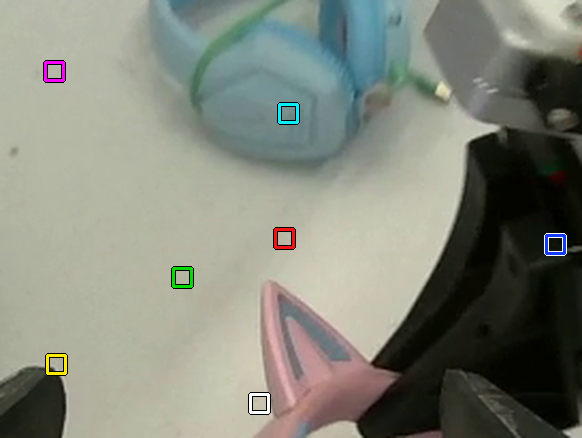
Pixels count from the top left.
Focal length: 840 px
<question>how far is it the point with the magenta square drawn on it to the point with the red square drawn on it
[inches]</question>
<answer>9.3</answer>
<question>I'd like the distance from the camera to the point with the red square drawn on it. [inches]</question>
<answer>24.2</answer>
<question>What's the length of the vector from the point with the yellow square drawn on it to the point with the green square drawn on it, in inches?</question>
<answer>4.2</answer>
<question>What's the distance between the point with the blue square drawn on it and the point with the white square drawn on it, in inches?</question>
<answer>13.9</answer>
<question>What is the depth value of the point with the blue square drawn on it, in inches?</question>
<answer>9.2</answer>
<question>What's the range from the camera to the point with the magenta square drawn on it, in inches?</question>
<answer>26.7</answer>
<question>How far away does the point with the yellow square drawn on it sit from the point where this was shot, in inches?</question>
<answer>22.1</answer>
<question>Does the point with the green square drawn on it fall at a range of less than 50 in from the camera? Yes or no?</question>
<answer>yes</answer>
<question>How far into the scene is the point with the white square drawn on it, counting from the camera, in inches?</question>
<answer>21.8</answer>
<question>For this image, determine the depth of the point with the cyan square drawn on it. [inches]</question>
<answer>23.1</answer>
